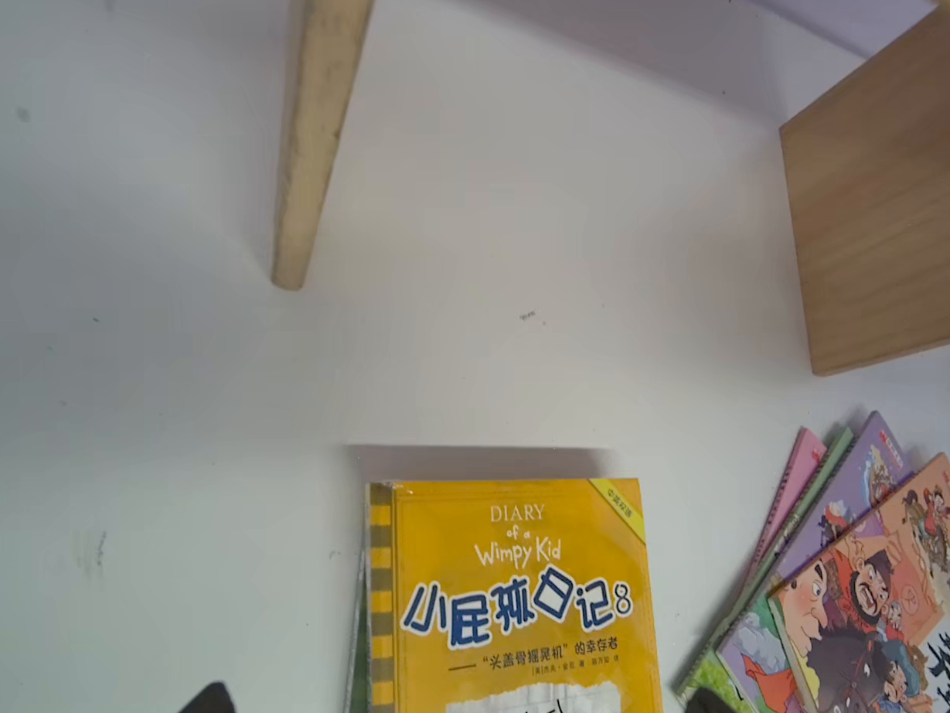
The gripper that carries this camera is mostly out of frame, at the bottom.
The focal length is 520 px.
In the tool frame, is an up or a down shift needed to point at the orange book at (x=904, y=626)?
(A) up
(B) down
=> B
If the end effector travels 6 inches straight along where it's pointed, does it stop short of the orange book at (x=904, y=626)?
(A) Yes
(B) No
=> A
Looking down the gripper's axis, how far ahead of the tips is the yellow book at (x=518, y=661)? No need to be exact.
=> 4 inches
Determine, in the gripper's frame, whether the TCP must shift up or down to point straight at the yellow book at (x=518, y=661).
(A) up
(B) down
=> B
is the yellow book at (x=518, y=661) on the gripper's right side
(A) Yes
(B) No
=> A
